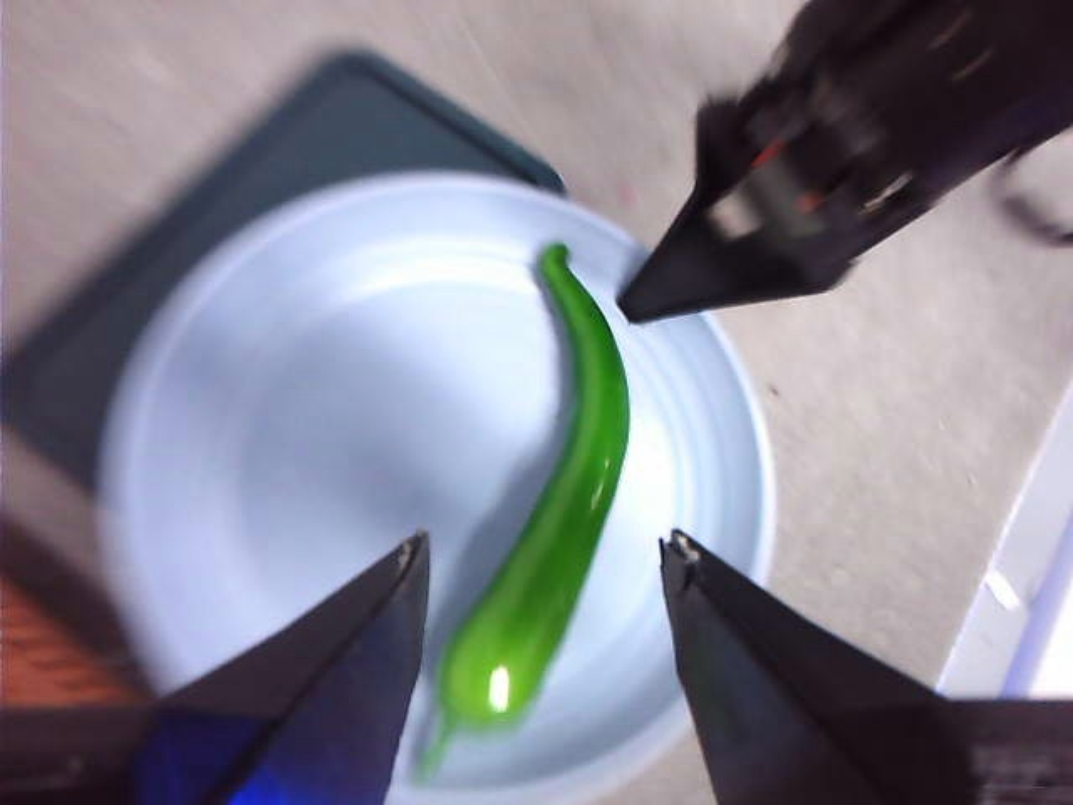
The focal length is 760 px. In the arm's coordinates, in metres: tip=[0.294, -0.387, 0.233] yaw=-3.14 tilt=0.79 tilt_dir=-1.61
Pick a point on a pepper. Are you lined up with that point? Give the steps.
Pepper: at (562, 503)
Going straight down, the gripper lands at: (527, 674)
Error right in the picture: about 0.009 m
Error up in the picture: about 0.046 m
Picture right, in the arm's axes = (cos(yaw), sin(yaw)) = (cos(-3.14), sin(-3.14)) = (-1.000, -0.002)
Picture up, in the arm's axes = (-sin(yaw), cos(yaw)) = (0.002, -1.000)
Move = error right * picture right + error up * picture up = 0.009 * (-1.000, -0.002) + 0.046 * (0.002, -1.000) = (-0.009, -0.046) m
Goal = tip + move = (0.294, -0.387) + (-0.009, -0.046) = (0.285, -0.433) m
Length of the move = sqrt((-0.009)^2 + (-0.046)^2) = 0.047 m
Lined up (within 0.02 m)? 0.047 >= 0.02, so no
